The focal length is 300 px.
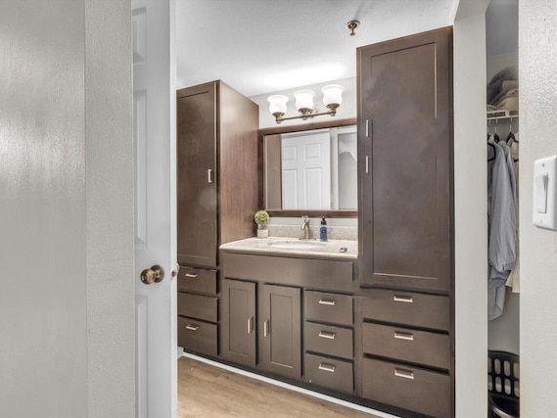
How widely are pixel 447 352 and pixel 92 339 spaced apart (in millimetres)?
1662

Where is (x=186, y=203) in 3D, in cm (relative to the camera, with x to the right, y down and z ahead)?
(-73, -5, 240)

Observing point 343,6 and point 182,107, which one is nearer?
point 343,6

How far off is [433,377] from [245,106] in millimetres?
2395

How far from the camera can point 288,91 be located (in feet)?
9.08

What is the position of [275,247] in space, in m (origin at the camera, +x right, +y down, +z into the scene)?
(-0.02, 0.28, 2.18)

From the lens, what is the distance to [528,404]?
54cm

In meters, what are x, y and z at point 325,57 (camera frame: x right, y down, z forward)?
(0.35, -1.11, 2.17)

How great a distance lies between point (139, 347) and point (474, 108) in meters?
1.84

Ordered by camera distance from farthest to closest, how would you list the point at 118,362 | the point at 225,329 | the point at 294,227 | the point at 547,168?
the point at 294,227 > the point at 225,329 > the point at 118,362 > the point at 547,168

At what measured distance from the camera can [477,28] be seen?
4.71 ft

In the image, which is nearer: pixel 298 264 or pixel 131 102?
pixel 131 102

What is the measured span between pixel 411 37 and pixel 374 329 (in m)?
1.67

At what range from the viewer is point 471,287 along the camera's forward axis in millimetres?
1458

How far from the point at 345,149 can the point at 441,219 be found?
113 centimetres

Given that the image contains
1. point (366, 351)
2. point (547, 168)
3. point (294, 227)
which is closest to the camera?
point (547, 168)

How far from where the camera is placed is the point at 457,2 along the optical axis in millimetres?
1427

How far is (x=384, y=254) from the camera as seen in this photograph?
5.61 feet

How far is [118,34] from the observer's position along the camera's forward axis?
2.23 feet

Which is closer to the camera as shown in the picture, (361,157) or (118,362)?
(118,362)

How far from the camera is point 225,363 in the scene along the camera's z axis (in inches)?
90.8

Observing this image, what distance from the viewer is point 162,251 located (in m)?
1.15

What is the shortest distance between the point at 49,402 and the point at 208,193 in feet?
5.65
